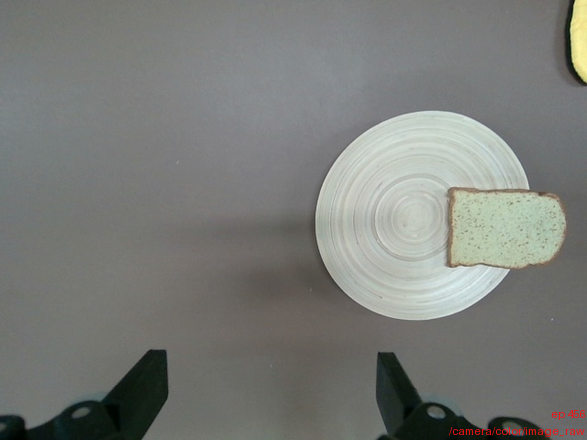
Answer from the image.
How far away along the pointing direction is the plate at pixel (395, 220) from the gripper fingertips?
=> 0.367 m
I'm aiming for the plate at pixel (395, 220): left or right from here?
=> right
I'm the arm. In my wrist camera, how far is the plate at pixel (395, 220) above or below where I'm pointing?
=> up: 0.035 m
